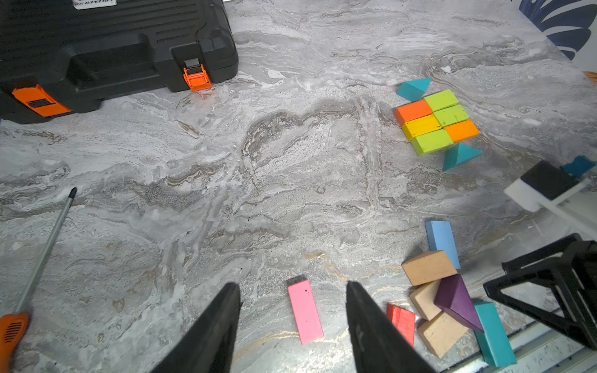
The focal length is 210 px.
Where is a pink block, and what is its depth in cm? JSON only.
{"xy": [301, 294], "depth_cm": 26.3}
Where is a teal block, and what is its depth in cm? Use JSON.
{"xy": [461, 153], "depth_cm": 32.9}
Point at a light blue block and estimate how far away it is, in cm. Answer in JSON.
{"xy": [440, 236], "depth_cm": 29.6}
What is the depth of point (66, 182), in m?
0.314
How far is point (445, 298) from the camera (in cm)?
25.3
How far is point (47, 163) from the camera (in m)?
0.323
